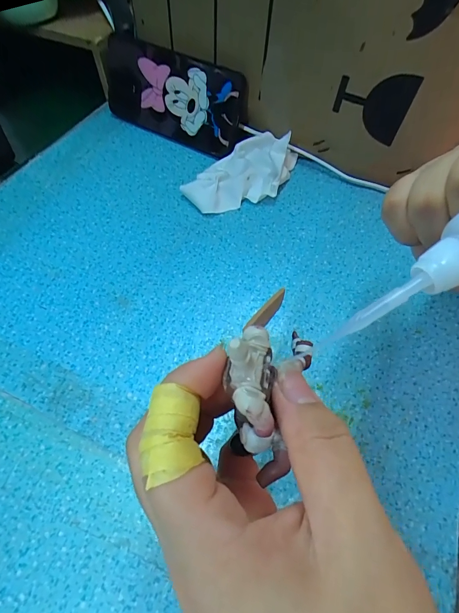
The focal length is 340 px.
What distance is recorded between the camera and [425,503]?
19.8 centimetres

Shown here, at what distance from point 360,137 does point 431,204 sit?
0.199 metres

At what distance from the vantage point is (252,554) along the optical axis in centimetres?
8.8

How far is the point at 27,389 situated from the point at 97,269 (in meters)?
0.102

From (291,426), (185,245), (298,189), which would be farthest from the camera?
(298,189)

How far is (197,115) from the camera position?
0.334 m

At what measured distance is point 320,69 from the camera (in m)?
0.347

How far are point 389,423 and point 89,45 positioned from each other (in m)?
0.456

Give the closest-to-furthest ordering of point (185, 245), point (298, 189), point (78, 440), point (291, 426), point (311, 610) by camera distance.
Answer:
point (311, 610) < point (291, 426) < point (78, 440) < point (185, 245) < point (298, 189)

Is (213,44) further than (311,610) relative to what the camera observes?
Yes

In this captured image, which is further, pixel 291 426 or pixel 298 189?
pixel 298 189

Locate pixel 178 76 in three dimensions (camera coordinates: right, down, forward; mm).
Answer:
(-48, -218, 323)

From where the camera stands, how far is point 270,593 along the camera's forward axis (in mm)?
83

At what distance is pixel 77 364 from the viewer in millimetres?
234

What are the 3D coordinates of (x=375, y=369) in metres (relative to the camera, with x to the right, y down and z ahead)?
(0.102, 0.045, 0.239)

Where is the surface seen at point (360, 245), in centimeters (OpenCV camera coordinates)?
(11.4, -5.3, 29.6)

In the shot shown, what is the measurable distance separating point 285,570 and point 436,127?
12.34 inches

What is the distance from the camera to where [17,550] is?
18.1cm

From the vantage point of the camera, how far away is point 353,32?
27.0 cm

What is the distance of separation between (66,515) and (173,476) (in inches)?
5.43

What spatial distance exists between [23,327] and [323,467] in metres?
0.231

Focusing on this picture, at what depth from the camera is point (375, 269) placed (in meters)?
0.283

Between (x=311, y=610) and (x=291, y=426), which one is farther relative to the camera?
(x=291, y=426)
